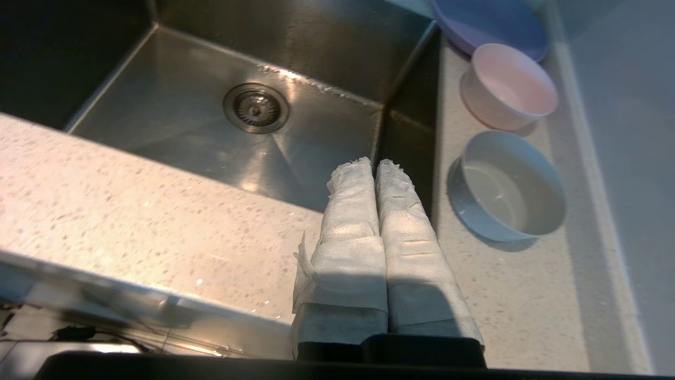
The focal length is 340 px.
<question>For my lab report, what is the width of the grey-white bowl?</question>
<answer>4.8 inches</answer>
<question>Looking at this photo, what's the depth of the grey-white bowl?</question>
<answer>15.4 inches</answer>
